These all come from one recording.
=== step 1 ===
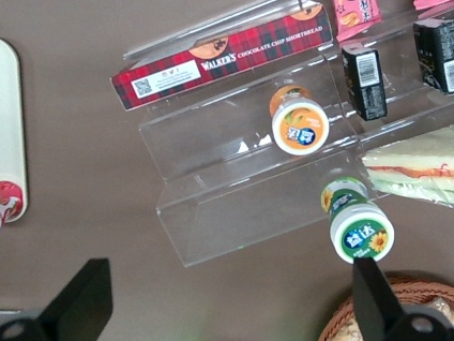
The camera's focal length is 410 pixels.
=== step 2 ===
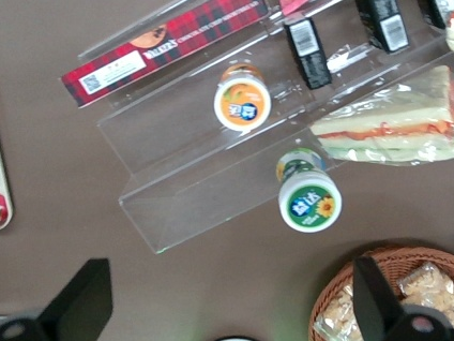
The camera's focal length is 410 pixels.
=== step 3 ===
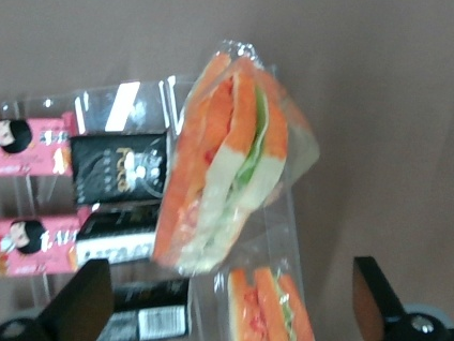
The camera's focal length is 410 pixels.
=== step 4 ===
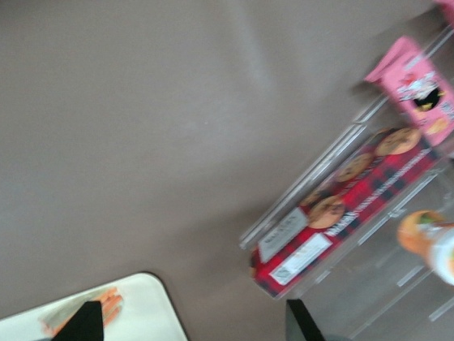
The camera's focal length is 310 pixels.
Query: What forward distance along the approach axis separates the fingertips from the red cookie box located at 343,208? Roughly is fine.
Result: about 0.19 meters
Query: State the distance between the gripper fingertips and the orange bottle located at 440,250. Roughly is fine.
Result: about 0.25 meters
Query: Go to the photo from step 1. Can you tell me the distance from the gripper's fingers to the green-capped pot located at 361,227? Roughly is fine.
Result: about 0.24 meters
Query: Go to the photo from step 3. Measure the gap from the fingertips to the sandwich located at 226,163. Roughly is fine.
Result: about 0.05 meters
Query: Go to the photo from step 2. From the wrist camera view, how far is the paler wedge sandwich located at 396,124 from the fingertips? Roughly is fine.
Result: about 0.24 meters
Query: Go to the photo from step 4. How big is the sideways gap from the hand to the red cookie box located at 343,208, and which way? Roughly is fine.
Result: right: 0.15 meters
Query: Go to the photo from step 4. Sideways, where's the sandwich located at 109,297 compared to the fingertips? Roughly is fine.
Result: left: 0.17 meters
